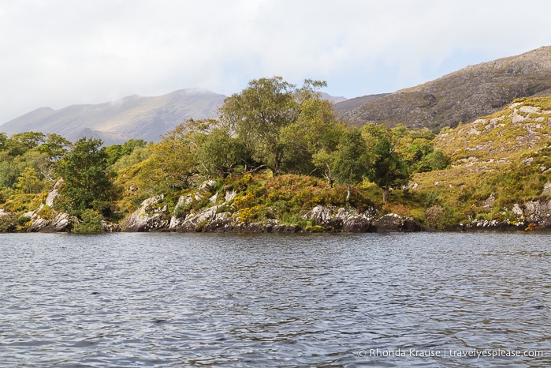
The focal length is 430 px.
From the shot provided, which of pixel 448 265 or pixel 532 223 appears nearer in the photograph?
pixel 448 265

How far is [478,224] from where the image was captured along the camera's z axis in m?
69.0

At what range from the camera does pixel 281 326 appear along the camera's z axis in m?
15.6

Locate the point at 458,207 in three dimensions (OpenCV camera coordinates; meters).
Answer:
(31.74, 4.04, 75.00)

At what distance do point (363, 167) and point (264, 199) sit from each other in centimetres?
1821

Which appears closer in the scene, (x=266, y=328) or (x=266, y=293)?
(x=266, y=328)

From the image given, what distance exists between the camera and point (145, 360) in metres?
12.1

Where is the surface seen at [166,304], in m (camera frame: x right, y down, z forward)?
(-4.81, 5.32, 19.11)

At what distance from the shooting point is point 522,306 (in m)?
17.6

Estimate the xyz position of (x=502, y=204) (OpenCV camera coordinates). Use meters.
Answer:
(36.80, 3.39, 70.06)

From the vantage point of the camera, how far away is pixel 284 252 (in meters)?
40.3

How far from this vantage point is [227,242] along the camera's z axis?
5306cm

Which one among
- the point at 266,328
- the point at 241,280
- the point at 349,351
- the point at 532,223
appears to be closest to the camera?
the point at 349,351

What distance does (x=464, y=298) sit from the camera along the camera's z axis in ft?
63.9

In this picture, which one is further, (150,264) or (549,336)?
(150,264)

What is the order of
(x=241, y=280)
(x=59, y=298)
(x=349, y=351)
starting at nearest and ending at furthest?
(x=349, y=351) → (x=59, y=298) → (x=241, y=280)

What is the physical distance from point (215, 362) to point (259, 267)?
1890 cm

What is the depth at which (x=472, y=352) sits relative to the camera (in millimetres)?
12461

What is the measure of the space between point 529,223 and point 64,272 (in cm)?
6370

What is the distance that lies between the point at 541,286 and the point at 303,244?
92.9 ft

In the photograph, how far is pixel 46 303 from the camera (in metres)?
19.3

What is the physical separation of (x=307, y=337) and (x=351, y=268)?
53.1 feet

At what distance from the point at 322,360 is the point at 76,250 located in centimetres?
4003
